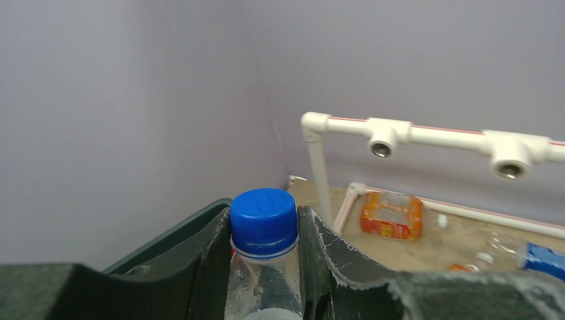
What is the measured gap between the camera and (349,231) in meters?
0.75

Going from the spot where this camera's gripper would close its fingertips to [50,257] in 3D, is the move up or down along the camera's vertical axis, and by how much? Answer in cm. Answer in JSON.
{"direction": "down", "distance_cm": 10.9}

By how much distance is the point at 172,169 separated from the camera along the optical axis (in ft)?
1.80

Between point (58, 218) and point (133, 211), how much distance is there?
111 mm

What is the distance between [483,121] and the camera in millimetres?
556

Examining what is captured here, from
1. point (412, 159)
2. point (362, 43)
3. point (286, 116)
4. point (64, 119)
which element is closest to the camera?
point (64, 119)

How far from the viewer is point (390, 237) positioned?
69.5cm

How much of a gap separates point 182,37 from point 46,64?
0.22 meters

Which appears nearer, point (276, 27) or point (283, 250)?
point (283, 250)

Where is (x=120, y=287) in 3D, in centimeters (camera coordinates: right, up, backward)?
(-2.4, -1.8, -4.1)

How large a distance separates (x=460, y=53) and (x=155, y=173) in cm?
58.1

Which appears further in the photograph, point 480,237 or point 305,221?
point 480,237

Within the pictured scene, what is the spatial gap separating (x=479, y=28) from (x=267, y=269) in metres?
0.54

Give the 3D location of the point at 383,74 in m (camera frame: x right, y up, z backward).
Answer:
(0.199, 0.178, -0.587)

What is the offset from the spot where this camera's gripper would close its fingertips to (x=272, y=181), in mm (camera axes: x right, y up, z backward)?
(-35, -35, -727)

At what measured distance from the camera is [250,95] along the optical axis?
714mm

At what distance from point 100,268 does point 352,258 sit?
0.51 metres

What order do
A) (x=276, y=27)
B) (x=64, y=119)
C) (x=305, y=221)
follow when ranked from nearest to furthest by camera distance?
(x=305, y=221) < (x=64, y=119) < (x=276, y=27)

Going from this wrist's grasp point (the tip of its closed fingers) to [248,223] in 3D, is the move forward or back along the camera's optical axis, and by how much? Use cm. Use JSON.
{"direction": "back", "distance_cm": 3.3}

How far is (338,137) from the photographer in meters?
0.76

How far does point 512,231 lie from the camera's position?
648 mm

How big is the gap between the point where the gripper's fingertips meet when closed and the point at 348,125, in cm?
32.7

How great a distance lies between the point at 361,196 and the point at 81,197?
25.78 inches

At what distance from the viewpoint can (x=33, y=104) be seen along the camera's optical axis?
0.35m

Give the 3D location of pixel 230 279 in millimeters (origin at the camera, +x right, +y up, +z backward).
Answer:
(-24, -52, -125)

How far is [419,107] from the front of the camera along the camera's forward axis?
23.57 inches

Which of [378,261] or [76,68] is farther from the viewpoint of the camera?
[378,261]
